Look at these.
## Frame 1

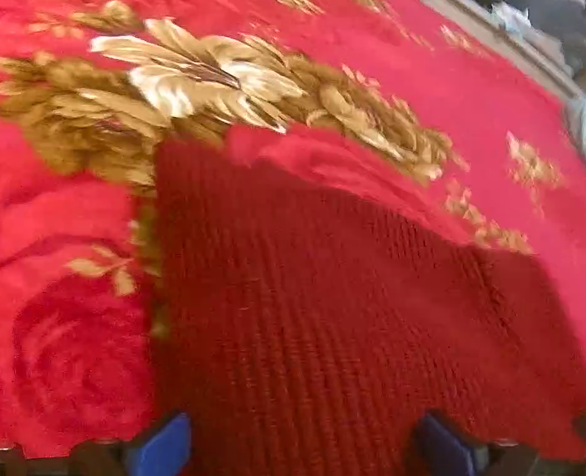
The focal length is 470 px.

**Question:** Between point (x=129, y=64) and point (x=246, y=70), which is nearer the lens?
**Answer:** Looks like point (x=129, y=64).

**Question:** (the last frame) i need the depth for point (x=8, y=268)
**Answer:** It's roughly 20.9 cm from the lens.

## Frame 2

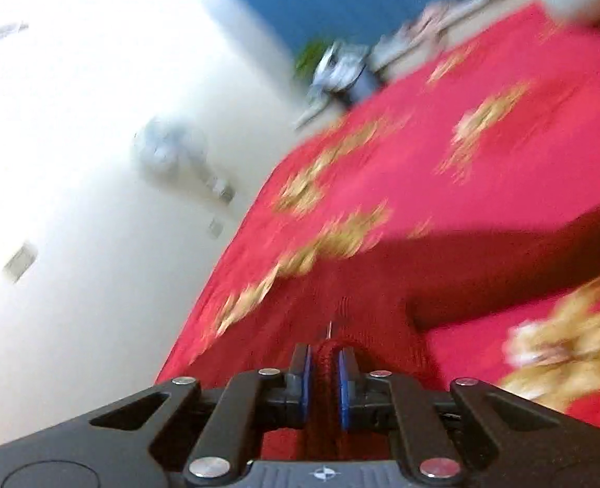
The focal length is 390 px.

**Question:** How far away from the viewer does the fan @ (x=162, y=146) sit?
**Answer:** About 225.1 cm.

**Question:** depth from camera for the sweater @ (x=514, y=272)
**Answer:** The sweater @ (x=514, y=272) sits about 35.7 cm away.

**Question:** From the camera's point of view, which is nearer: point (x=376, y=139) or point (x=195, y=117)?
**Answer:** Should be point (x=376, y=139).

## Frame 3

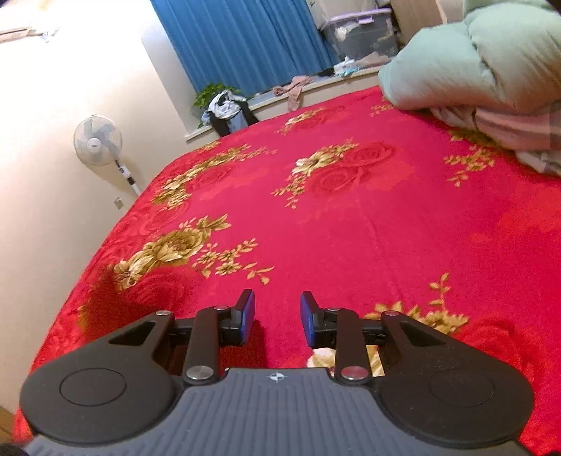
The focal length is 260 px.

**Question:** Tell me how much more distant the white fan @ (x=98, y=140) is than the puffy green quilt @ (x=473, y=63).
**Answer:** Approximately 133.8 cm.

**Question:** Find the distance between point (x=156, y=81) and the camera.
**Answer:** Estimated at 177.0 cm.

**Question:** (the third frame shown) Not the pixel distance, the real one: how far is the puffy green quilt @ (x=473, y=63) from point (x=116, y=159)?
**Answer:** ~243.5 cm

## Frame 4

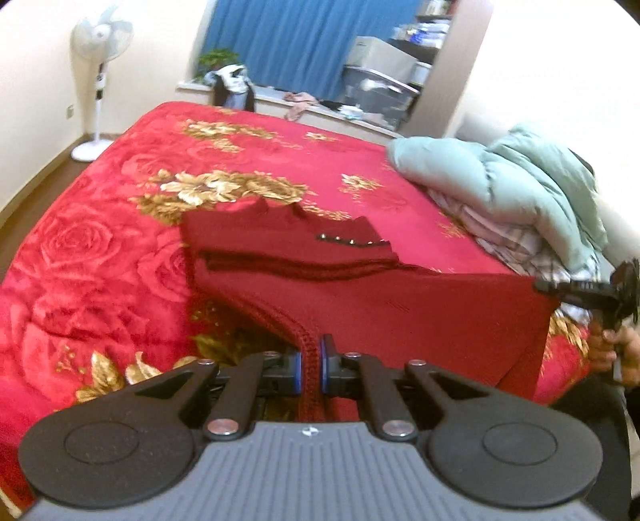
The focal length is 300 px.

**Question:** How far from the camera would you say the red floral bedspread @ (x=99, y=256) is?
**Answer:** Around 43.4 cm.

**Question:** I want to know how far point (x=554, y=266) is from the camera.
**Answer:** 95.6 cm from the camera.

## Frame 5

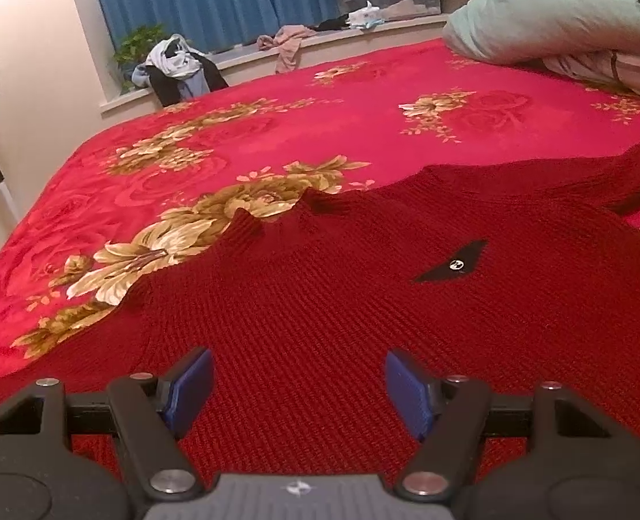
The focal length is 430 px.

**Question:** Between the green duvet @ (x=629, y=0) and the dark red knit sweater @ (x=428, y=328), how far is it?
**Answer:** Approximately 84.4 cm.

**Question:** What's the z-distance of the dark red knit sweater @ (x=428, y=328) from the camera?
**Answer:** The depth is 32.2 cm.

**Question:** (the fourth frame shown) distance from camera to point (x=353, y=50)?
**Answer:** That's 248.6 cm.

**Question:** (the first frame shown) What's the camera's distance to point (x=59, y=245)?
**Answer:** I'd estimate 23.2 cm.

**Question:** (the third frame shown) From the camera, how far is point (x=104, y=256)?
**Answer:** Maybe 82.4 cm.

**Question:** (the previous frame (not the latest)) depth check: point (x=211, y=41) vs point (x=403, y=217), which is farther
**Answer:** Probably point (x=211, y=41).

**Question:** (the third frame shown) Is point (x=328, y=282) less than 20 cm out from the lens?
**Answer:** no

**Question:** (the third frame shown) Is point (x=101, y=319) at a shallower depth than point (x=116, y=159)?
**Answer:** yes

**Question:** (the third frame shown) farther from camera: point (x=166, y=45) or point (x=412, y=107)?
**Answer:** The farther one is point (x=166, y=45).

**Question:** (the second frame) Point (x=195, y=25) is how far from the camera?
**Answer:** That's 210.9 cm.

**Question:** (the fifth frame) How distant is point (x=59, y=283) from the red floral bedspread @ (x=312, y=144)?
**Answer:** 48.0 cm

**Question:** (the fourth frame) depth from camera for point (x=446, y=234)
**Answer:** Around 107.0 cm.

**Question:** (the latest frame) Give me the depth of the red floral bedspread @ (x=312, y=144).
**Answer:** I'd estimate 75.5 cm.

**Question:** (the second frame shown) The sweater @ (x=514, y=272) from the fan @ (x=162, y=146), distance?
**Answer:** Looks like 225.9 cm.

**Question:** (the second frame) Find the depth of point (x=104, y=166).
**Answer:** Depth: 217.4 cm.

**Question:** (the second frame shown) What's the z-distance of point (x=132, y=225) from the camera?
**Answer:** The depth is 216.6 cm.

